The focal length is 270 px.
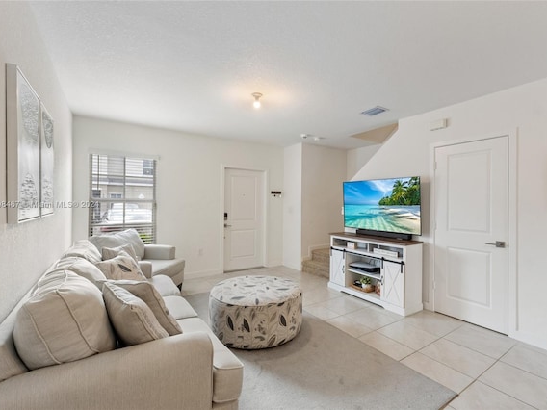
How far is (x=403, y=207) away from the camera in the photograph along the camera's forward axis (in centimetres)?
338

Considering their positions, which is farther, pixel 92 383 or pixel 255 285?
pixel 255 285

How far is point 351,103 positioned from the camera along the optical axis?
3.14 meters

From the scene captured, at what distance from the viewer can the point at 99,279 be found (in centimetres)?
177

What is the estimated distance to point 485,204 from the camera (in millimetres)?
2779

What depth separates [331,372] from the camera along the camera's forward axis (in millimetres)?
2038

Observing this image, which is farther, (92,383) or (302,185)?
(302,185)

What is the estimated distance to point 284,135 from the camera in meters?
4.64

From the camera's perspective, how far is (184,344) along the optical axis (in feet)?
4.27

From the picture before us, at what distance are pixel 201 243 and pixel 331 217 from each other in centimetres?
264

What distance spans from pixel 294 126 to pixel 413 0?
2.61m

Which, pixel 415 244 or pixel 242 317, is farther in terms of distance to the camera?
pixel 415 244

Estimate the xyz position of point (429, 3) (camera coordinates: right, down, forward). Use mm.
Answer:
(935, -1201, 1569)

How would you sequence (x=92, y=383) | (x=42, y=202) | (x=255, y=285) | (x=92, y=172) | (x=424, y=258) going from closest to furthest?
(x=92, y=383) < (x=42, y=202) < (x=255, y=285) < (x=424, y=258) < (x=92, y=172)

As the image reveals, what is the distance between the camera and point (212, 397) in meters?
1.32

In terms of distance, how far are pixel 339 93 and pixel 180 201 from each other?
303 centimetres

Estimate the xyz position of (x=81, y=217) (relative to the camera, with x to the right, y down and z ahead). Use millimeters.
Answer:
(-2649, 181, 3850)

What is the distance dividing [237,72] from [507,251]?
3149 mm

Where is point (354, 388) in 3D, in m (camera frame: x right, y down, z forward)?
(0.57, 1.28, 1.86)

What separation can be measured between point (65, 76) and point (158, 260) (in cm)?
231

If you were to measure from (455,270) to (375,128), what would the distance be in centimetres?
232

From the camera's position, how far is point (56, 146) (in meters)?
2.44

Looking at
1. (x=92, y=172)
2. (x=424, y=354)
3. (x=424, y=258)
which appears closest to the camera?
(x=424, y=354)
